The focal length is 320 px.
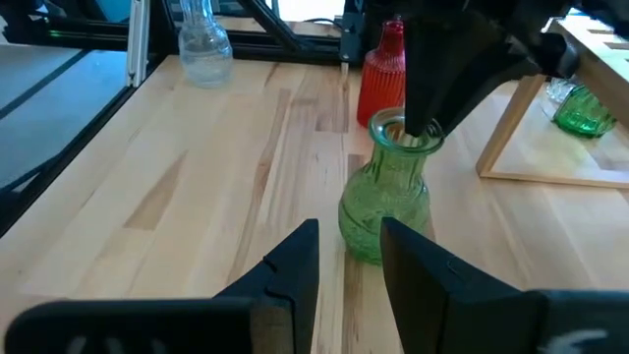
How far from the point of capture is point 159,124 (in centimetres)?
41.9

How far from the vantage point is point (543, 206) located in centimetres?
34.2

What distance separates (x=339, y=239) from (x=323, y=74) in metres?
0.32

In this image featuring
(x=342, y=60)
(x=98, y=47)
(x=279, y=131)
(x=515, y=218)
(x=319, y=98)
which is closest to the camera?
(x=515, y=218)

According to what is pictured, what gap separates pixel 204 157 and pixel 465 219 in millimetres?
298

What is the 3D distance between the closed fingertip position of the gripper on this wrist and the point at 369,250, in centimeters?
15.5

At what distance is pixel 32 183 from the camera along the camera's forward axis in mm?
337

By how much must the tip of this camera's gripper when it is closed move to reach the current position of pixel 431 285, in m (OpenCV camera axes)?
(0.012, 0.004, -0.044)

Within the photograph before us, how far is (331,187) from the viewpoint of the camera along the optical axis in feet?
1.15

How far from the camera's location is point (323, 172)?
1.205 feet

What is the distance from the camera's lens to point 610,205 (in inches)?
13.69

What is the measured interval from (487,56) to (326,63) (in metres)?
0.37

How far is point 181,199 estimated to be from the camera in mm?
333

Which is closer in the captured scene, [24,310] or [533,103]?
[24,310]

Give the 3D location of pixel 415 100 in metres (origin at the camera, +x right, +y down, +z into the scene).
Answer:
(0.060, -0.049, 0.201)

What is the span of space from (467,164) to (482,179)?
0.086 ft

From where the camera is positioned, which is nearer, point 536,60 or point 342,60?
point 536,60

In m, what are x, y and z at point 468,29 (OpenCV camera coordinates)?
(0.078, -0.079, 0.168)

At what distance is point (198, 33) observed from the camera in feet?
1.43

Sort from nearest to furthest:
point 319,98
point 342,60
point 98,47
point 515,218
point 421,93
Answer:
point 421,93, point 515,218, point 319,98, point 342,60, point 98,47

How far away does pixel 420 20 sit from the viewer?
0.618ft

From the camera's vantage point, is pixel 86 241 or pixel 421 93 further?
pixel 86 241

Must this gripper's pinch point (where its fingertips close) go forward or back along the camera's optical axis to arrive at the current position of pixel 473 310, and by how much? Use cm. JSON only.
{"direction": "back", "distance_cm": 5.8}

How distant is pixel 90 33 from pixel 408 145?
0.64 meters

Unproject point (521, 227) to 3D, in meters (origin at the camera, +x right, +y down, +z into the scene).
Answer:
(0.204, 0.051, 0.322)

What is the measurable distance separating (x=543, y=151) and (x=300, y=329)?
45.2cm

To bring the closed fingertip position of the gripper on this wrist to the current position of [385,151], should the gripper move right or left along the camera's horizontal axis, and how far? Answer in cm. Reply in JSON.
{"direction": "right", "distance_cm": 3.2}
